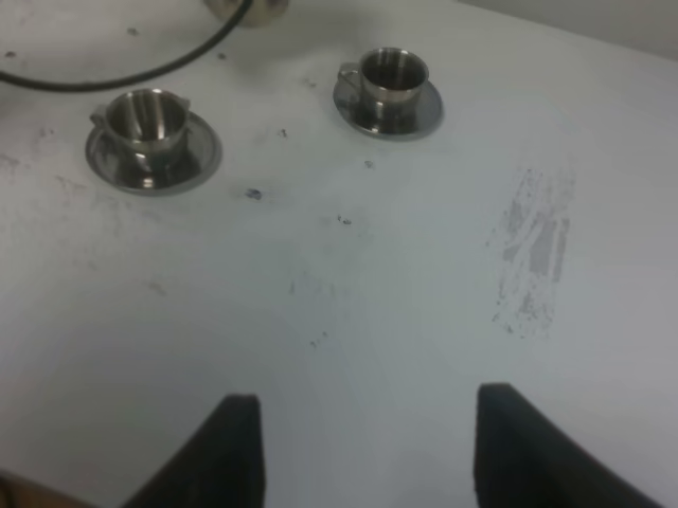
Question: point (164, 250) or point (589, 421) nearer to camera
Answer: point (589, 421)

